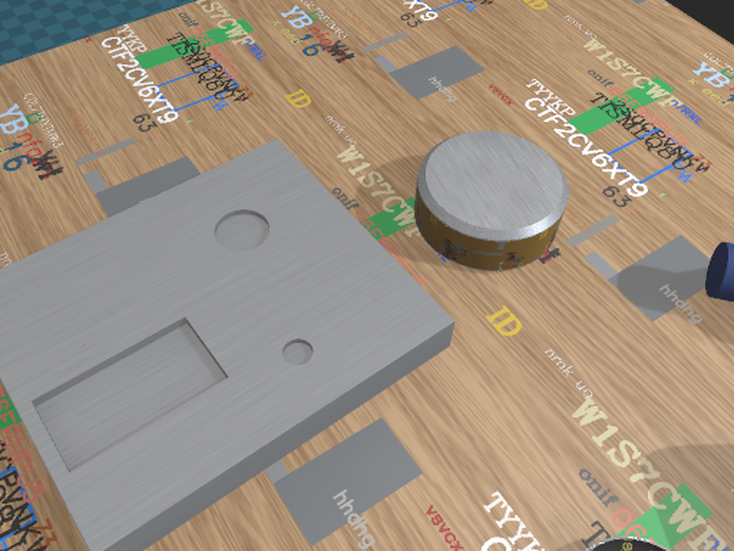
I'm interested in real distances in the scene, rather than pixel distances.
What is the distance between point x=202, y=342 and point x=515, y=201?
Approximately 7.2 inches.
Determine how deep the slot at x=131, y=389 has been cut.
Approximately 0.2 inches.
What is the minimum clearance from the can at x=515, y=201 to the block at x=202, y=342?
Approximately 1.3 inches.
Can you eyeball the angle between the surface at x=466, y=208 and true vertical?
Approximately 90 degrees.
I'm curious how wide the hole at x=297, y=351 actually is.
Approximately 0.6 inches.
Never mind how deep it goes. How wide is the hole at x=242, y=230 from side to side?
Approximately 1.2 inches.
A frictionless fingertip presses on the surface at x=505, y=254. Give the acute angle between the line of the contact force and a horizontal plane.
Approximately 0 degrees.
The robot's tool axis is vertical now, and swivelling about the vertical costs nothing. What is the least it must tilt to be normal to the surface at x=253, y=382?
Approximately 0 degrees.
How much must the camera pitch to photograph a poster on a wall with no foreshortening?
Approximately 53 degrees.
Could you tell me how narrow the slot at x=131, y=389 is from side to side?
Approximately 1.7 inches.
